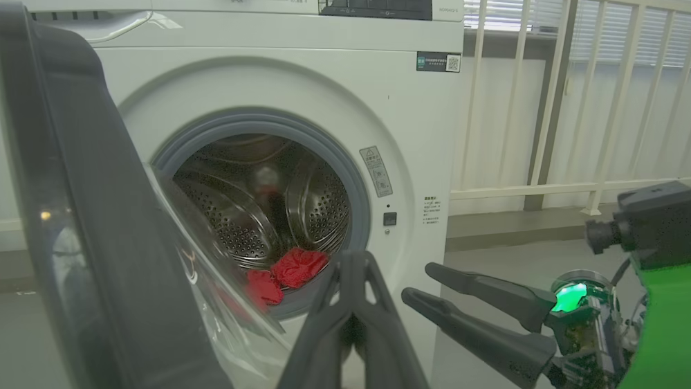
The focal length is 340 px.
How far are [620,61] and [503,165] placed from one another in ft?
2.097

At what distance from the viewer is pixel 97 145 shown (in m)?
0.116

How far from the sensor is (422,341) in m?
0.588

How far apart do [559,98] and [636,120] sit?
1.393 ft

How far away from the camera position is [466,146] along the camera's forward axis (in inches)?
56.72

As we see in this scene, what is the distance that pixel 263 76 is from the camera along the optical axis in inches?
16.83

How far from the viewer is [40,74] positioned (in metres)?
0.115

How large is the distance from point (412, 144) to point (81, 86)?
0.403m

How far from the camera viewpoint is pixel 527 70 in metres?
1.411

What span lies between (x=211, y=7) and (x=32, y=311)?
120.2 cm

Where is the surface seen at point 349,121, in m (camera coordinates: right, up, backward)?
(0.006, 0.100, -0.468)

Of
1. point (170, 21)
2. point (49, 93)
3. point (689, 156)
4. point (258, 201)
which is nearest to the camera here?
point (49, 93)

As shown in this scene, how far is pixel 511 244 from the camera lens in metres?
1.383

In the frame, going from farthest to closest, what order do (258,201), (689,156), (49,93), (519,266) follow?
(689,156) > (519,266) > (258,201) > (49,93)

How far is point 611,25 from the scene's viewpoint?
1315mm

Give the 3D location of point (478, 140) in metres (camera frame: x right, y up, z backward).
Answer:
(0.572, 0.231, -1.452)

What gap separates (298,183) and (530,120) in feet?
3.908

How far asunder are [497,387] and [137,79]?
86.8cm

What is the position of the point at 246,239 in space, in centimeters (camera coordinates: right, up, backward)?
(-24.9, -11.5, -85.6)

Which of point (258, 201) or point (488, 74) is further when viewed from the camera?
point (488, 74)

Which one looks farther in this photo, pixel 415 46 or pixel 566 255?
pixel 566 255

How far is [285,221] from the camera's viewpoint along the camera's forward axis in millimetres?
858

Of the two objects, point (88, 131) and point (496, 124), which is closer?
point (88, 131)
